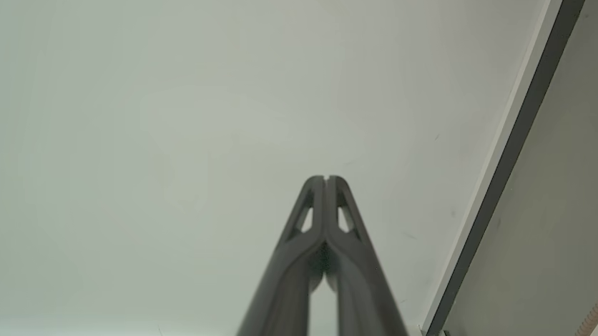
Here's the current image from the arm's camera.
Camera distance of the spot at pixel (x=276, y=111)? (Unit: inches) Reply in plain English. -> Seen from the camera, the spot at pixel (x=276, y=111) lies at a depth of 26.8 in.
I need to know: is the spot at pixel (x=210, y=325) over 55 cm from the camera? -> yes
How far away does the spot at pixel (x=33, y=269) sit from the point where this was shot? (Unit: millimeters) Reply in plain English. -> Along the camera's viewing axis, the spot at pixel (x=33, y=269) is 929 mm out.
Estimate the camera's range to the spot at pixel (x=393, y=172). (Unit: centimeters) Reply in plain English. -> The distance between the lens and the spot at pixel (x=393, y=172) is 74.1 cm.
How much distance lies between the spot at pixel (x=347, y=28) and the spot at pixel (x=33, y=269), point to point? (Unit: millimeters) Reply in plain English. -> The distance from the spot at pixel (x=347, y=28) to the spot at pixel (x=33, y=269) is 974 mm.
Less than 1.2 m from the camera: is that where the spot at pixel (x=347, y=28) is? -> yes
